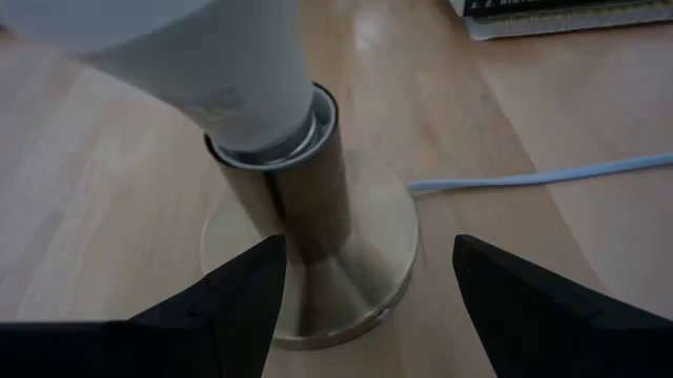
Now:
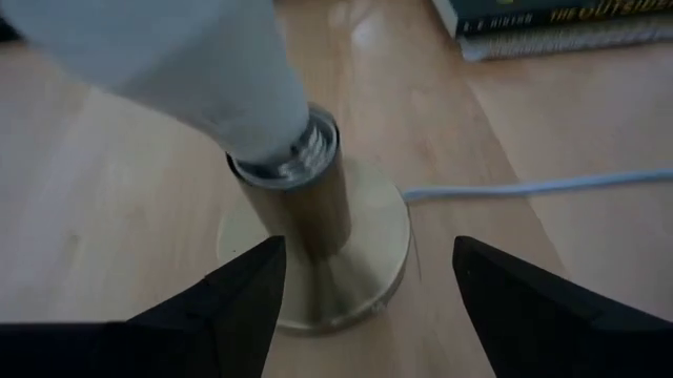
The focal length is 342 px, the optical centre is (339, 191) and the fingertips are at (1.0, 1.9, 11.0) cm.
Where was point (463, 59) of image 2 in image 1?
[470, 39]
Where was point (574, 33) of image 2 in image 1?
[588, 12]
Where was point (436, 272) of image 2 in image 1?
[443, 274]
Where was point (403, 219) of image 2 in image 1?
[410, 215]
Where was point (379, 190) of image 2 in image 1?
[382, 183]
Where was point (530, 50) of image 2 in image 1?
[541, 30]
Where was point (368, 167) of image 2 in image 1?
[370, 157]
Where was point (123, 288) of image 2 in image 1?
[102, 279]
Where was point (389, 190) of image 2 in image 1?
[393, 182]
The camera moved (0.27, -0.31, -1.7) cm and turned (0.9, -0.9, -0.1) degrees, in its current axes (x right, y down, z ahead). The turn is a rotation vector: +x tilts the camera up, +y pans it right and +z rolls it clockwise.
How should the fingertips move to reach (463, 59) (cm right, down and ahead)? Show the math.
Match in image 1: (470, 39)
Lens distortion: small
Corrected for the turn = (470, 39) rotated by (-0.9, 0.9, 0.1) degrees = (476, 45)
Disparity in y = 45 − 59 = -14 px
Pixels from centre = 45 − 191 = -146 px
Depth = (focal length × move down − pixels from centre × move ahead) ÷ disparity = (342 × (-0.31) − (-146) × (-1.7)) ÷ (-14) = (-106.02 − 248.2) ÷ (-14) = -354.22 ÷ (-14) = 25.3 cm
Right of the camera ≈ 9.3 cm
Down from the camera ≈ -9.9 cm
From the fingertips = (right, down, depth) − fingertips = (9.3, -9.9, 25.3) − (1.0, 1.9, 11.0) = (8.3, -11.8, 14.3) cm
Between the fingers? no
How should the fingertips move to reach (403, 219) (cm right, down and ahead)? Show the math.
Match in image 1: (410, 215)
Lens distortion: small
Corrected for the turn = (410, 215) rotated by (-0.9, 0.9, 0.1) degrees = (416, 221)
Disparity in x = 416 − 403 = 13 px
Pixels from centre = 416 − 339 = 77 px
Depth = (focal length × move right − pixels from centre × move ahead) ÷ disparity = (342 × 0.27 − 77 × (-1.7)) ÷ 13 = (92.34 − (-130.9)) ÷ 13 = 223.24 ÷ 13 = 17.2 cm
Right of the camera = (x − centre x) × depth ÷ focal length = (403 − 339) × 17.2 ÷ 342 = 3.2 cm
Down from the camera = (y − centre y) × depth ÷ focal length = (219 − 191) × 17.2 ÷ 342 = 1.4 cm
From the fingertips = (right, down, depth) − fingertips = (3.2, 1.4, 17.2) − (1.0, 1.9, 11.0) = (2.2, -0.5, 6.2) cm
Between the fingers? no
